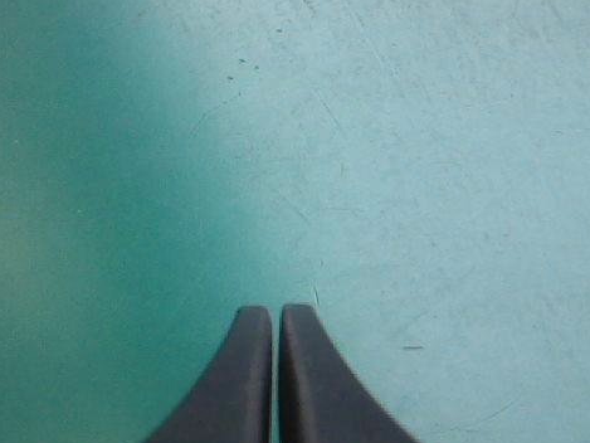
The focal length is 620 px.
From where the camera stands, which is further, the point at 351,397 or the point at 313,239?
the point at 313,239

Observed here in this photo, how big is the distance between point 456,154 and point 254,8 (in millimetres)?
153

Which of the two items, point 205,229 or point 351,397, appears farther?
point 205,229

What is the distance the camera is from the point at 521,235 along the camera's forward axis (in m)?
0.308

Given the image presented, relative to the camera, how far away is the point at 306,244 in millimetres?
318

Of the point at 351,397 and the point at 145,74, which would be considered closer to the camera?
the point at 351,397

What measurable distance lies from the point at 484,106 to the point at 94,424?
9.99 inches

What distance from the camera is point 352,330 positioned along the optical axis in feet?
0.983

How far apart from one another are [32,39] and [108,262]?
0.165 m

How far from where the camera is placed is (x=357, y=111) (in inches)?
13.48

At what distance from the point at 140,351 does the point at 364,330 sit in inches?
4.31

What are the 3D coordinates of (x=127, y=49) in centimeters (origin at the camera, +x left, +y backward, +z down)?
(10.3, -37.5, -10.6)

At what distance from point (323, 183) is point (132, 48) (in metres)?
0.151

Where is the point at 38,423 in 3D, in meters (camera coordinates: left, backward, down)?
(0.122, -0.300, 0.096)

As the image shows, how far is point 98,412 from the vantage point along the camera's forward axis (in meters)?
0.299

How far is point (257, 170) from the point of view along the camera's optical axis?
33.6 cm

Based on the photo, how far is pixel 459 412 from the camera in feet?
0.926

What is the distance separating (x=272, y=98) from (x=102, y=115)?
10.1 cm

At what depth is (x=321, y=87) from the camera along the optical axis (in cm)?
35.1

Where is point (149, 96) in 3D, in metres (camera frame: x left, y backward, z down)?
(0.086, -0.361, -0.074)

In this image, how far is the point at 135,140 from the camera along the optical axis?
0.351 m
